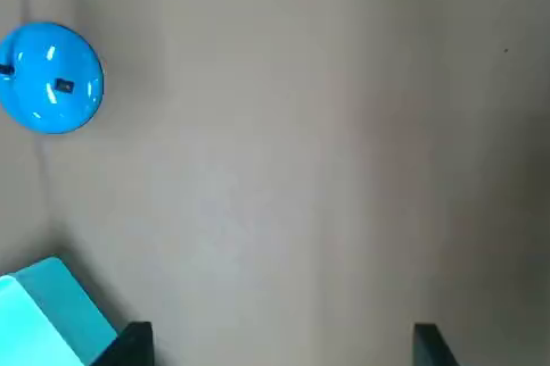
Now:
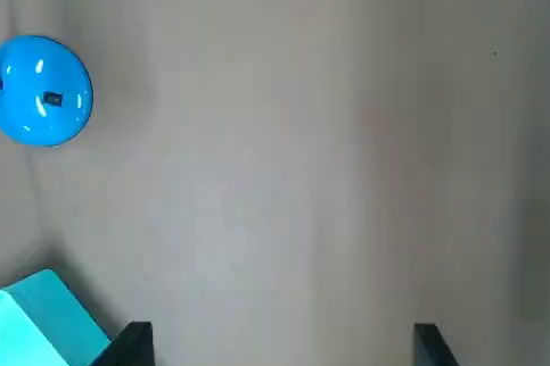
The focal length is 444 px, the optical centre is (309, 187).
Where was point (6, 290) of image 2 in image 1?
[13, 275]
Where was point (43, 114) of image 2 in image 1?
[53, 101]
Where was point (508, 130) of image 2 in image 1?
[515, 126]
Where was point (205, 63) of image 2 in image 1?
[216, 53]
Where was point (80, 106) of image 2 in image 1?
[90, 94]
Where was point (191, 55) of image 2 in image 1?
[202, 45]
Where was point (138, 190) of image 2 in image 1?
[146, 179]
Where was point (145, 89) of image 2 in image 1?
[155, 78]
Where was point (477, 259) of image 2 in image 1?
[482, 255]
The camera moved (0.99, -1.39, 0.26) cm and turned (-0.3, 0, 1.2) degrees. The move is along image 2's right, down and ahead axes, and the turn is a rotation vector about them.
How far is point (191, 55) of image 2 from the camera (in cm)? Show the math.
Same point in image 1: (202, 45)
Lens distortion: small
Without the rotation = (202, 45) rotated by (0.3, 0, -1.2) degrees = (199, 45)
Shift in y = 45 − 55 = -10 px
Pixels from centre = 45 − 187 = -142 px
Depth = (focal length × move down − pixels from centre × move ahead) ÷ shift = (444 × (-1.39) − (-142) × 0.26) ÷ (-10) = (-617.16 − (-36.92)) ÷ (-10) = -580.24 ÷ (-10) = 58.0 cm
